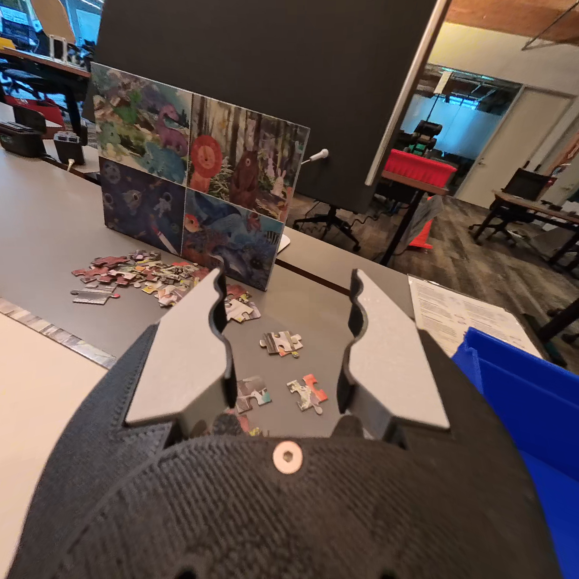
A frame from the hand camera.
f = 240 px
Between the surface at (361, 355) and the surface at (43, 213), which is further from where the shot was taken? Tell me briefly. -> The farther one is the surface at (43, 213).
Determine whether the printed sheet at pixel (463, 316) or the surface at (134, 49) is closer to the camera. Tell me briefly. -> the surface at (134, 49)
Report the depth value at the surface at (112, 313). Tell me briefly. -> That's 28 centimeters.
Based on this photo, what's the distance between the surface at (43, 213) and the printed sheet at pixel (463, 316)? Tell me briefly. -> Approximately 75 centimeters.
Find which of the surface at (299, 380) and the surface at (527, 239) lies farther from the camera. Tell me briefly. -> The surface at (527, 239) is more distant.
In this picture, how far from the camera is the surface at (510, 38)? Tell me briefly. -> 430 centimeters, roughly.
